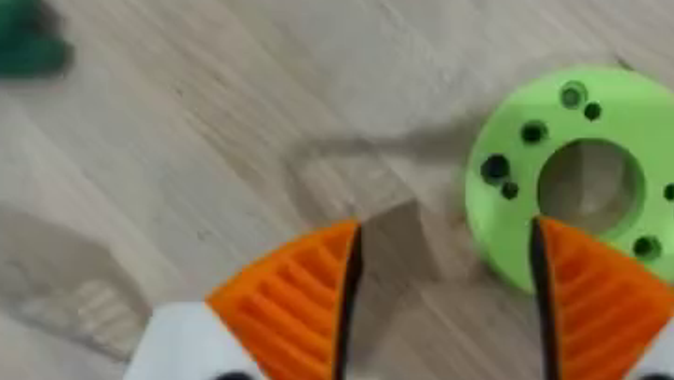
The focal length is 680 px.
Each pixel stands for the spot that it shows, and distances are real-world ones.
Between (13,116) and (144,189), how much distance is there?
0.206 feet

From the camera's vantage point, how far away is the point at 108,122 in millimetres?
293

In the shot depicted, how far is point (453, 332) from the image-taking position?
26.6 centimetres

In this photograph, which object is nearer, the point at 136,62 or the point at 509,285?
the point at 509,285

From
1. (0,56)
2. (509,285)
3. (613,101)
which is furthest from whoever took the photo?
(0,56)

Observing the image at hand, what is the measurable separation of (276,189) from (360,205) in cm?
3.5

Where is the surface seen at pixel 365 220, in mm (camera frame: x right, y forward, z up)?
(12, 272, -12)

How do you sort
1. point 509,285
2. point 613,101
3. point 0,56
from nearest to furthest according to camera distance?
point 613,101 → point 509,285 → point 0,56

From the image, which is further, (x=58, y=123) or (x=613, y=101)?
(x=58, y=123)

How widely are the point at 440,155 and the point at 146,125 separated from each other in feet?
0.394

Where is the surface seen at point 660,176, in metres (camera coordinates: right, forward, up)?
(0.113, 0.227, 0.005)

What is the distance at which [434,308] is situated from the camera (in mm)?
267

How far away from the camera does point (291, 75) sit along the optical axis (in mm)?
276

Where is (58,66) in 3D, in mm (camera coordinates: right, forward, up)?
(-111, 295, 50)

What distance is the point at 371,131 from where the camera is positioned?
0.886 ft

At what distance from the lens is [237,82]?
0.923 ft

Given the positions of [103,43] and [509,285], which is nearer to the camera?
[509,285]

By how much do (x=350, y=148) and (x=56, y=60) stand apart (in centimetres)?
12.3

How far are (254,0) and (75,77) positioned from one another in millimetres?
80

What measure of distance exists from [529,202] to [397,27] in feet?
0.284

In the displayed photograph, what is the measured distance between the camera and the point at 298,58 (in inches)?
10.85

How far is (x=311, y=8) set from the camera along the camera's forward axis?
27.4 centimetres

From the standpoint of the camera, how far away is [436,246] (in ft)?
0.873
